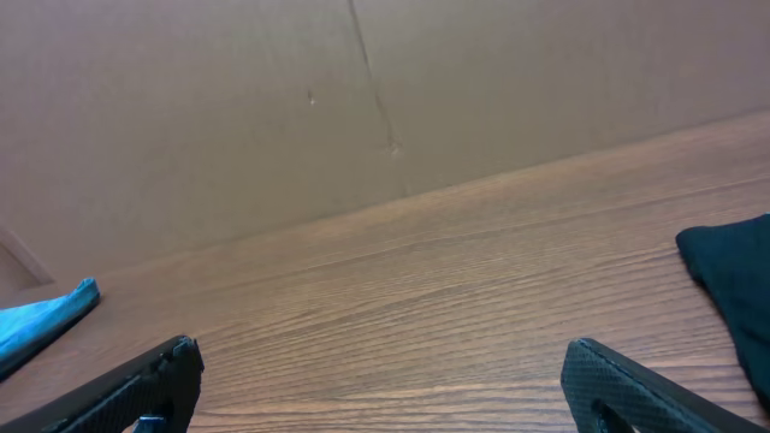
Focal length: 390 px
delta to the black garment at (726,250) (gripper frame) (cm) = right: 26; down: 8; forward: 19
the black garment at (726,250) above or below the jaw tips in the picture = above
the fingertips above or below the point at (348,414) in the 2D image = above
